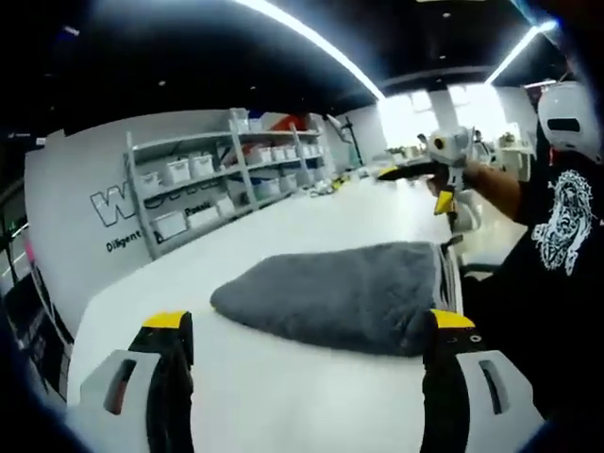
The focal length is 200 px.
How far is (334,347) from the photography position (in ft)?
0.579

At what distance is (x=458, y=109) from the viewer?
143.34 inches

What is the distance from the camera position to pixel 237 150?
2563mm

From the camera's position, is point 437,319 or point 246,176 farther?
point 246,176

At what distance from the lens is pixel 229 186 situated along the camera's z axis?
10.464ft

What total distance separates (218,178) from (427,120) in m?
5.522

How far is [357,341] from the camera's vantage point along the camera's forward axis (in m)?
0.164

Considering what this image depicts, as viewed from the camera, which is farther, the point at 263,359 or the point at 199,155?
the point at 199,155

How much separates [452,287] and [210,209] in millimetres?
2788

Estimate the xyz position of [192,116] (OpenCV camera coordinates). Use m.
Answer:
(-1.871, -1.809, 2.569)

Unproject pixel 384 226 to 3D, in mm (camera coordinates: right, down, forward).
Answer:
(193, 0, 463)

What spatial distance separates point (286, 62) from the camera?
8.352ft

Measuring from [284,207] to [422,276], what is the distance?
3.719 feet

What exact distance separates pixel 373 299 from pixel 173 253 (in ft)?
3.432

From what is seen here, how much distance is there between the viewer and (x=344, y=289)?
231 millimetres

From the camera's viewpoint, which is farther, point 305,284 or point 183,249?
point 183,249

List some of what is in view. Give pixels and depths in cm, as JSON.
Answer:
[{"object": "white table", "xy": [283, 396], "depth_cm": 12.9}]

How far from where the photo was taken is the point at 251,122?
9.634ft
